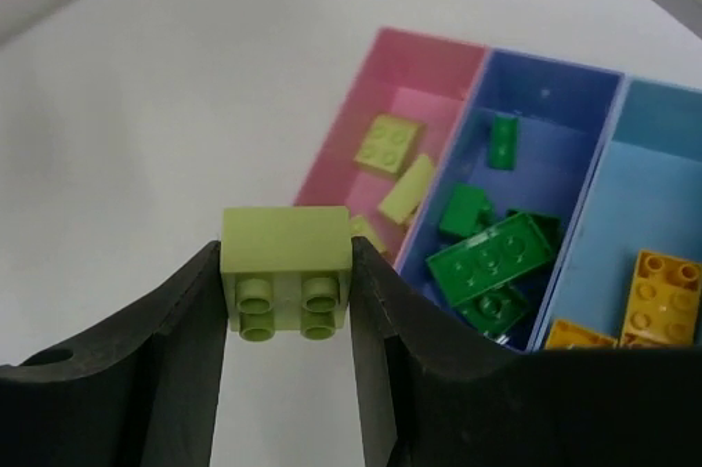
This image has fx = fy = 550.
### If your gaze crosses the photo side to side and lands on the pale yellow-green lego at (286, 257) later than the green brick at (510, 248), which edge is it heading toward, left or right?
left

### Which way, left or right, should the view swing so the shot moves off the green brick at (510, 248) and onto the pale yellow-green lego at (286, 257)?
left

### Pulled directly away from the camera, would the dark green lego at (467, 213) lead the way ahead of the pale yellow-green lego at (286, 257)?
yes

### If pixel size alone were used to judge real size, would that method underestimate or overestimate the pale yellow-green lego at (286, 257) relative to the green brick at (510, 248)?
overestimate

